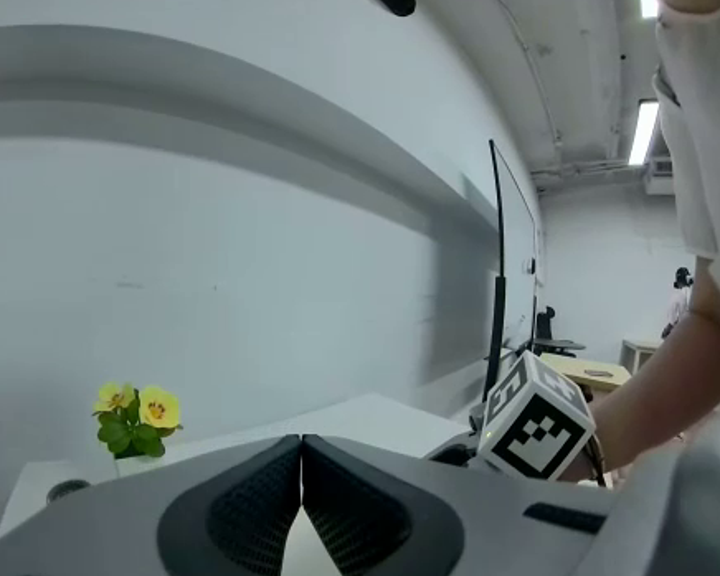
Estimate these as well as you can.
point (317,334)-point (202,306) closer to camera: Point (202,306)
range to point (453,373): 1.50 m
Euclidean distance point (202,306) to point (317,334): 0.33 m
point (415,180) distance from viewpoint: 1.01 m
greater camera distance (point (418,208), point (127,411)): Point (418,208)
